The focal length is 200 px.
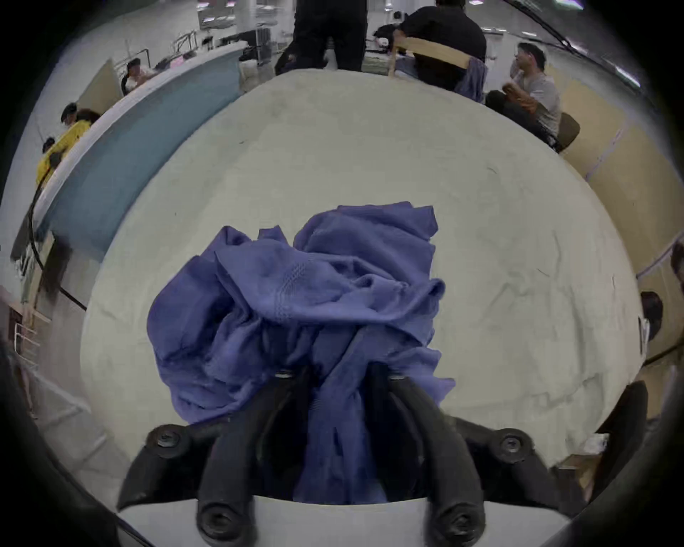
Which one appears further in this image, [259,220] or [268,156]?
[268,156]

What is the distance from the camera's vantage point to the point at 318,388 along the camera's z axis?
0.084 meters

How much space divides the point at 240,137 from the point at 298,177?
0.574ft

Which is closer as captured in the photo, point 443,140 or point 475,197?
point 475,197

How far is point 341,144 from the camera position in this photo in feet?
0.855

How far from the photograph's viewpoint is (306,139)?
263mm

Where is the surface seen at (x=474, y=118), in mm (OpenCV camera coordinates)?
(418, -495, 421)

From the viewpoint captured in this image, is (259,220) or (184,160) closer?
(259,220)

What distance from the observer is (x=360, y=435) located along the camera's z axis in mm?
73

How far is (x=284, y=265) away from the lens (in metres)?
0.097

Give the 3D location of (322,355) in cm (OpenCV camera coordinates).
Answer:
(-1.0, 3.9, 9.3)

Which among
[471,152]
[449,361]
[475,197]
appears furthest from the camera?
[471,152]

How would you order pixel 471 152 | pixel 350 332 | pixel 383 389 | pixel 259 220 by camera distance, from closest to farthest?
1. pixel 383 389
2. pixel 350 332
3. pixel 259 220
4. pixel 471 152

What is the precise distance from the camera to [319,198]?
21.0 cm

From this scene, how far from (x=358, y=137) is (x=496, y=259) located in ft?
0.862

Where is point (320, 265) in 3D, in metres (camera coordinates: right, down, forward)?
(-0.011, -0.005, 0.099)

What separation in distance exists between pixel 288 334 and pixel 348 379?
0.118 ft

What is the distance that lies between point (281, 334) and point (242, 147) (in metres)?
0.308

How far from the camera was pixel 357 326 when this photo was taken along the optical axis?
0.310 feet

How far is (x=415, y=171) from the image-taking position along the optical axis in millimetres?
244

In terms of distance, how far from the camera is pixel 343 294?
9.7cm

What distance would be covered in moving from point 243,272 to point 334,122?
1.114 feet

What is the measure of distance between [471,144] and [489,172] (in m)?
0.100
